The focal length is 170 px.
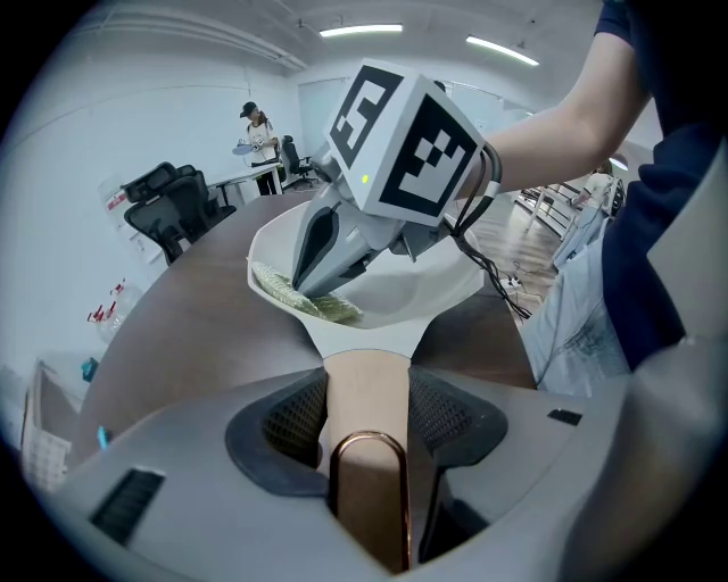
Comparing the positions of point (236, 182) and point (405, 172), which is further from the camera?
point (236, 182)

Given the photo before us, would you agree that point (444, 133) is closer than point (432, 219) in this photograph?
Yes

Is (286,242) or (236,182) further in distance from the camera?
(236,182)

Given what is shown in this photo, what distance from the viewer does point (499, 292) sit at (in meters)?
0.259

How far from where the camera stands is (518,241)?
6.965 ft

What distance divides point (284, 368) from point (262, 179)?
3031mm

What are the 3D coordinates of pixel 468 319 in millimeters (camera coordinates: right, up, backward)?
(149, -48, -227)

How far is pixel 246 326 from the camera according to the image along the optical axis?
0.221m

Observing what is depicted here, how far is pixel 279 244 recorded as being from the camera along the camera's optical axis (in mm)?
243

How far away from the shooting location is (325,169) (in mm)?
106

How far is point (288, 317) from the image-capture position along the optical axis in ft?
0.769

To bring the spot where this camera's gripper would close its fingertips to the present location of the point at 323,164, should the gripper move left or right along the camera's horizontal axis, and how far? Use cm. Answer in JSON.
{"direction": "left", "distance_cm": 3.7}

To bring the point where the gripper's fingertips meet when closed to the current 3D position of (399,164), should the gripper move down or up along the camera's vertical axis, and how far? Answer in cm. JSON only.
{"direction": "up", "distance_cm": 10.8}

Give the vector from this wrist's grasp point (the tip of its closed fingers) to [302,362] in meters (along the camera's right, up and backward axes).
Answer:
(-0.084, -0.037, -0.081)

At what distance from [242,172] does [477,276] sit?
2876mm

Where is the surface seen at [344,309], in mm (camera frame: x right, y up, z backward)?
(-24, -26, -191)

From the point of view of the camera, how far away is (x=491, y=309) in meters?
0.237

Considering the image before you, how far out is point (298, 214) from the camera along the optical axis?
276 mm

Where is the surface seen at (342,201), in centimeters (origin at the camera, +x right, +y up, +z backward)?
(-1.8, 6.8, -12.9)

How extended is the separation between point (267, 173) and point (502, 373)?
3106 millimetres

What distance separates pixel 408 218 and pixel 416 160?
1.24 inches

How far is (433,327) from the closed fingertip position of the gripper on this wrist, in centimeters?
13.9

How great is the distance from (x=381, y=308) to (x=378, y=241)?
14.4 cm

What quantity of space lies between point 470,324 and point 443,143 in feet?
0.750

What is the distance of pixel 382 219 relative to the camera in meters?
0.105

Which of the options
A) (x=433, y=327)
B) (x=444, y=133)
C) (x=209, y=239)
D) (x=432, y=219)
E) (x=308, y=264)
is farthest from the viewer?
(x=209, y=239)

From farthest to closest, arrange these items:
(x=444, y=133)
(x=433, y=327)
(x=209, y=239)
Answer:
1. (x=209, y=239)
2. (x=433, y=327)
3. (x=444, y=133)
